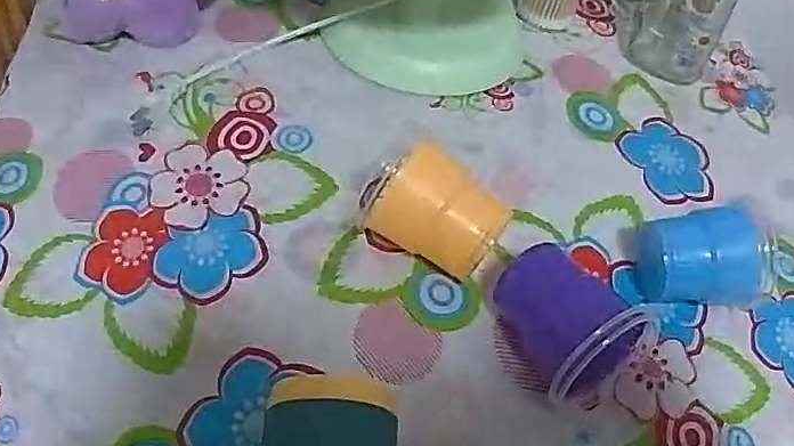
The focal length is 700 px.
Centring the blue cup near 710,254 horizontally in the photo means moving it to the left.
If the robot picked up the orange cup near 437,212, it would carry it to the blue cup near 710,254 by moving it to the right in the frame.
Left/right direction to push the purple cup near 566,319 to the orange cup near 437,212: left.
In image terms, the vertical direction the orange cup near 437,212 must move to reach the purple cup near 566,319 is down.
